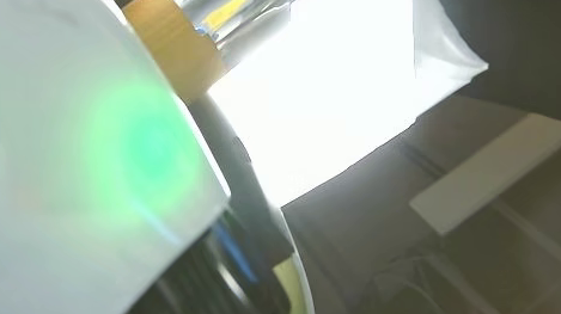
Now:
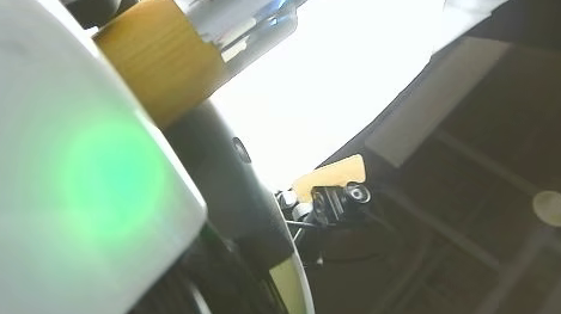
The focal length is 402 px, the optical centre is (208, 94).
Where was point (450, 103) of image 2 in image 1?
[514, 174]
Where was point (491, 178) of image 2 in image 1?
[560, 268]
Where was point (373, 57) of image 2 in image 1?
[333, 109]
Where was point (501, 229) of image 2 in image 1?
out of view
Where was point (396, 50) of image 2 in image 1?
[362, 105]
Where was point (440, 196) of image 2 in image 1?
[494, 276]
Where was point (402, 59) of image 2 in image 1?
[372, 114]
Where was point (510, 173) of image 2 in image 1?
out of view
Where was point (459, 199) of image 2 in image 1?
[517, 285]
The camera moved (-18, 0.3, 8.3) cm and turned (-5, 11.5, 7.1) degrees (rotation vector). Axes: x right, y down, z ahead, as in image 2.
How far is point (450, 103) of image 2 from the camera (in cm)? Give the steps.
Same point in image 1: (514, 174)
Lens distortion: too large to triangulate
Depth ≈ 212.9 cm
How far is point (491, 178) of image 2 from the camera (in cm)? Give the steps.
Same point in image 1: (560, 268)
Lens distortion: too large to triangulate
Depth ≈ 204.0 cm
